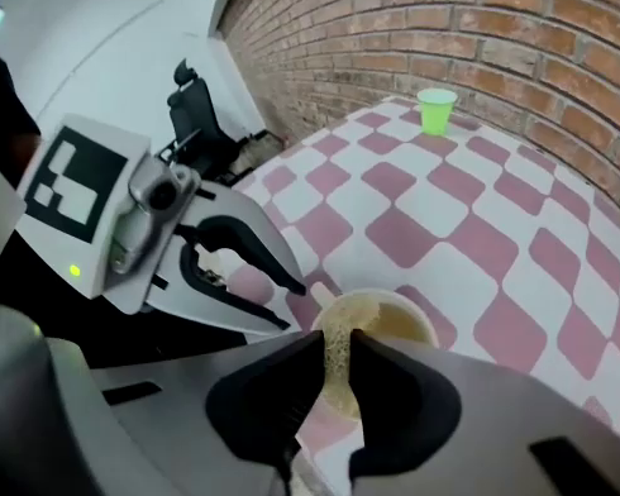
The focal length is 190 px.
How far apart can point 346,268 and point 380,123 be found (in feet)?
1.224

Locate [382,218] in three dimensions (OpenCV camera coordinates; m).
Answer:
(0.103, -0.042, 0.257)

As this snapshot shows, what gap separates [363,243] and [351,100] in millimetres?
718

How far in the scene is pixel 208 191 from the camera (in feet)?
0.447

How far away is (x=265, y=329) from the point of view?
0.137m

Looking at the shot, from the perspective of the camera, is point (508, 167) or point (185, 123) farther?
point (185, 123)

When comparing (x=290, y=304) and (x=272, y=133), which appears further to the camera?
(x=272, y=133)

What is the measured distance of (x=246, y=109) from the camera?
6.809 feet

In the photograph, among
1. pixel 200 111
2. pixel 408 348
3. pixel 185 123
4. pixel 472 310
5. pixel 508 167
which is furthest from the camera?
pixel 185 123

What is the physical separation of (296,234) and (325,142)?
259 millimetres

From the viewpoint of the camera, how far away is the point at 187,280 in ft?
0.398

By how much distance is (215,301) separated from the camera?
0.415 ft

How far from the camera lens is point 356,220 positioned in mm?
272

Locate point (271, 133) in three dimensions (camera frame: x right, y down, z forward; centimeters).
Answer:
(-53.3, -147.2, 224.8)

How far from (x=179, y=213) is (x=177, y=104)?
2060 mm

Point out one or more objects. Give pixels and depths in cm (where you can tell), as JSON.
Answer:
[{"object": "black office chair", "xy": [200, 113], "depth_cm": 117.5}, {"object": "yellowish sponge", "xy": [339, 354], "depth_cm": 10.8}, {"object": "brick wall", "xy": [535, 25]}, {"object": "small green cup", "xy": [437, 110], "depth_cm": 25.6}]

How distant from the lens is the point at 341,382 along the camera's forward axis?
108 millimetres

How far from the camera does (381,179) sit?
0.295m
